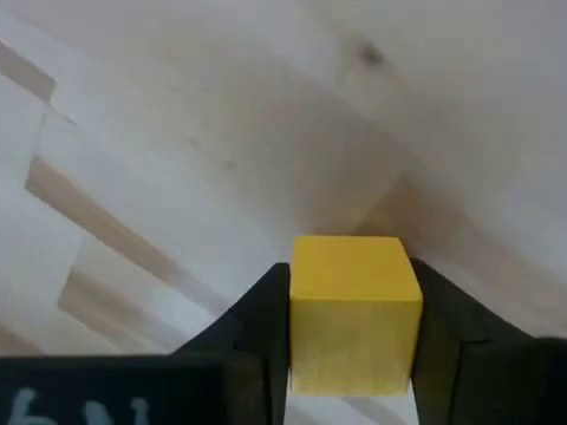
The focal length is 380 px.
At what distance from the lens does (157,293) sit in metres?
0.139

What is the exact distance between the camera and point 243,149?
0.109 meters

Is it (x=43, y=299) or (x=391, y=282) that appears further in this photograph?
(x=43, y=299)

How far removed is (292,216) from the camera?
4.50 inches

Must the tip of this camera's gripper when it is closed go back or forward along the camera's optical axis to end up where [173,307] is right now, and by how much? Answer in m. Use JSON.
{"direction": "forward", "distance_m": 0.031}

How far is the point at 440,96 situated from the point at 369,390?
73mm

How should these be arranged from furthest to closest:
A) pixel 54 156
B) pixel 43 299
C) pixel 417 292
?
1. pixel 43 299
2. pixel 54 156
3. pixel 417 292

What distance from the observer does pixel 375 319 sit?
0.277ft

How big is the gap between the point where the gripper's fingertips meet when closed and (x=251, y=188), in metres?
0.036

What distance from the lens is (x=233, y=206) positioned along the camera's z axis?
117mm

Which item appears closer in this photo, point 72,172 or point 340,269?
point 340,269

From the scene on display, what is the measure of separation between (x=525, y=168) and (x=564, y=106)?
0.016m

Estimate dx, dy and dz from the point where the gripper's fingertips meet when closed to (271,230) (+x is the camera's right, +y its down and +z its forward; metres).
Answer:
(-0.018, -0.014, 0.009)

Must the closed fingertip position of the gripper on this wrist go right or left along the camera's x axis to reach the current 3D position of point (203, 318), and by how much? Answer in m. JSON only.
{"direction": "left", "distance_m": 0.043}

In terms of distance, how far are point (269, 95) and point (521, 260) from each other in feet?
0.270

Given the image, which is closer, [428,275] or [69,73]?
[428,275]

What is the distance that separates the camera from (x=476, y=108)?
91 millimetres

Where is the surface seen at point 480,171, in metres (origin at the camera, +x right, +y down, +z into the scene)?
(0.051, -0.010, 0.097)

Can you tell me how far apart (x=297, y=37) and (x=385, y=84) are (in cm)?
2.5

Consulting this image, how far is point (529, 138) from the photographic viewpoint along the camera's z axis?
0.091m

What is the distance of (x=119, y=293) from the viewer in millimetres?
143

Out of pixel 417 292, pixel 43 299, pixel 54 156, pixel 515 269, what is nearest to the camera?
pixel 417 292

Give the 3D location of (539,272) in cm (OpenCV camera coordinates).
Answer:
(7.1, 1.7, 10.4)

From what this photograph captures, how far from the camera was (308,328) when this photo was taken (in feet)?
0.285

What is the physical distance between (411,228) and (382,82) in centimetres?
4.1

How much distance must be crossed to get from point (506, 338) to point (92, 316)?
0.144 meters

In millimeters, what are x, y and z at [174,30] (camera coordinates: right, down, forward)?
(-28, -47, 101)
